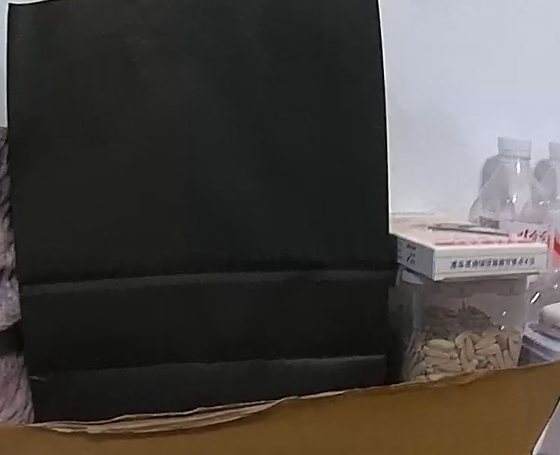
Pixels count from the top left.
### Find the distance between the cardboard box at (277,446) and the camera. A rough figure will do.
10 inches

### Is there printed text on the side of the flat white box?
Yes, there is.

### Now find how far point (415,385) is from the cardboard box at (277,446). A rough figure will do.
3 inches

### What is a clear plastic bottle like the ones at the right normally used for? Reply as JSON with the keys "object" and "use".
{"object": "clear plastic bottle", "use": "holding liquids such as drinks"}

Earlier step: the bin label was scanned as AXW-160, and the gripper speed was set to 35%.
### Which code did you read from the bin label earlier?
The bin label was scanned as AXW-160.

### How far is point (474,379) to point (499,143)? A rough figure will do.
11 inches

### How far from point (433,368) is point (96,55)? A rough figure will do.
13 inches

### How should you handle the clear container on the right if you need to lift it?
Take off the white box resting on top first, then grip the container gently by its sides and keep it upright.

